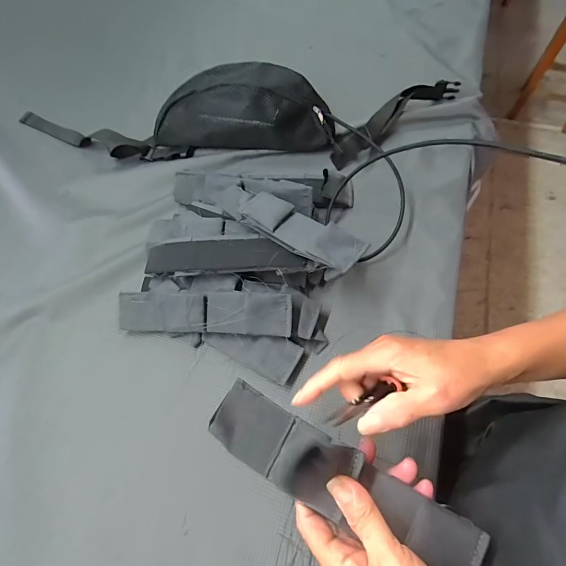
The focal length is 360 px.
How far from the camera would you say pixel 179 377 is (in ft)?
1.325

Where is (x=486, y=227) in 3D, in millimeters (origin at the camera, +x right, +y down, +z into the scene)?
(824, -224, 1443)

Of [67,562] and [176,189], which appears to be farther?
[176,189]

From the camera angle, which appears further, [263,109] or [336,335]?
[263,109]

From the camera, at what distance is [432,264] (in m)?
0.457

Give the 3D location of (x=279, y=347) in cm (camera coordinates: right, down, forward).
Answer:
(-0.4, 7.0, 38.7)

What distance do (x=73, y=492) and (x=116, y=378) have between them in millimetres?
112

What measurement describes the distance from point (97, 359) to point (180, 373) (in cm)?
9.7

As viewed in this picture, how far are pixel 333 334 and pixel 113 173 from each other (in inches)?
17.19

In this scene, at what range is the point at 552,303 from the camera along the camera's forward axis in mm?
1280

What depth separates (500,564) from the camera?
0.783 feet

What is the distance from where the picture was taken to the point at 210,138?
1.865 feet

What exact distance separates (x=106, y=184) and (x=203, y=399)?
38.0 centimetres

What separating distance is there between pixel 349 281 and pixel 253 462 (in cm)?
25.8

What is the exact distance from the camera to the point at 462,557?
22.9cm

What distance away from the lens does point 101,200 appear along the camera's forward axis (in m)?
0.544

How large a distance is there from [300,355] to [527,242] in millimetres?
1450

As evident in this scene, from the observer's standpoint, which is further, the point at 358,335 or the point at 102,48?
the point at 102,48

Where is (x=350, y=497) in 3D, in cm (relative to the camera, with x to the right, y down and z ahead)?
(4.2, 13.3, 22.2)

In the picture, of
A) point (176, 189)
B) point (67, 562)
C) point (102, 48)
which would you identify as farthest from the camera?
point (102, 48)

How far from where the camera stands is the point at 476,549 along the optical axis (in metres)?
0.232

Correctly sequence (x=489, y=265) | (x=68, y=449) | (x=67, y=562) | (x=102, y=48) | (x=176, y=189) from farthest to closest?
1. (x=102, y=48)
2. (x=489, y=265)
3. (x=176, y=189)
4. (x=68, y=449)
5. (x=67, y=562)

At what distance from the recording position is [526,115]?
1.684 m
